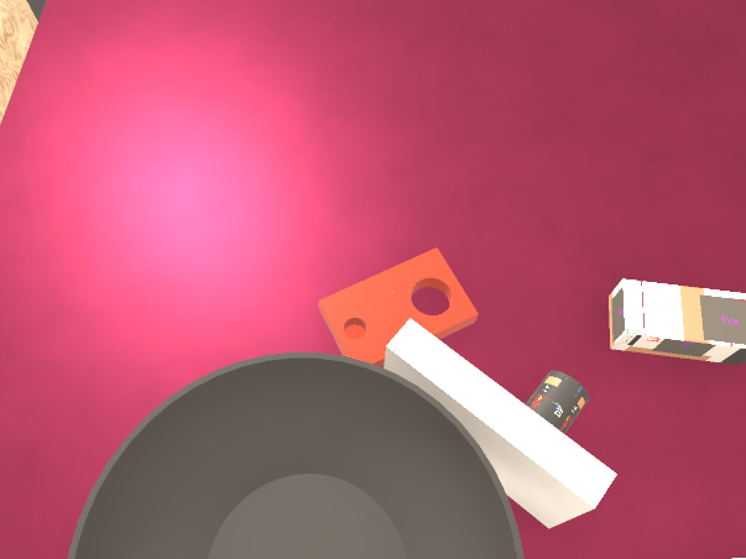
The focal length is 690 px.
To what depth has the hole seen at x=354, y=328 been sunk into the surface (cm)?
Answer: 1.5
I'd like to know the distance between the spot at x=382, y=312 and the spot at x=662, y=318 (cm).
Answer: 20.7
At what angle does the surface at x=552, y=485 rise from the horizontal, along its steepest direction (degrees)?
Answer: 90
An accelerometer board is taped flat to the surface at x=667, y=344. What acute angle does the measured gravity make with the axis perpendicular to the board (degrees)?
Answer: 89
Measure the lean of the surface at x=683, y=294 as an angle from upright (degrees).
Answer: 90
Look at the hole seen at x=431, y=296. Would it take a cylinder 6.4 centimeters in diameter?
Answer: No
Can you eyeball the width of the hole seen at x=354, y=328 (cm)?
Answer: 1.8
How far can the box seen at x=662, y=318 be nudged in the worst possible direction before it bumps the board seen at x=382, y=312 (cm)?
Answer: 10.5
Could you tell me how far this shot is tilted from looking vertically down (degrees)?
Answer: 26
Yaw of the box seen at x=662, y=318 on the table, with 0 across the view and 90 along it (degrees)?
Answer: 7
